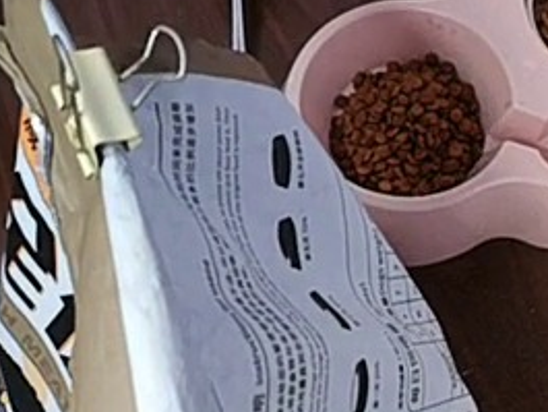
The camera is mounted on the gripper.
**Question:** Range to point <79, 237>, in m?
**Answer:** 0.159 m

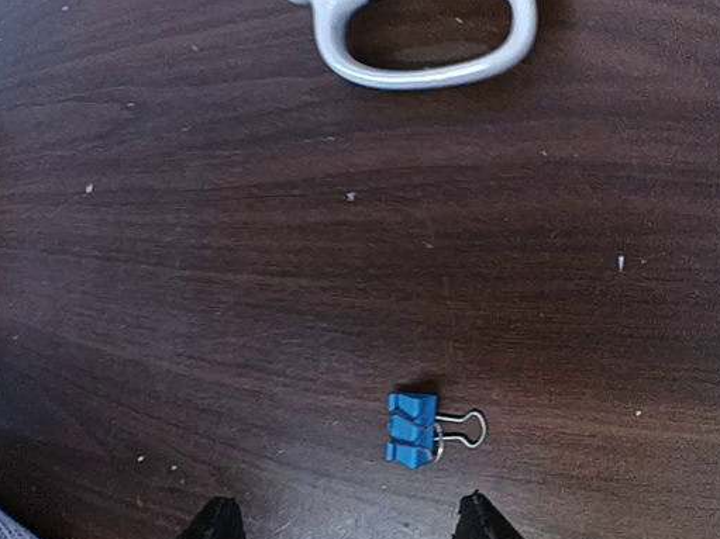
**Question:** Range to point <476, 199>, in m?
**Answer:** 0.173 m

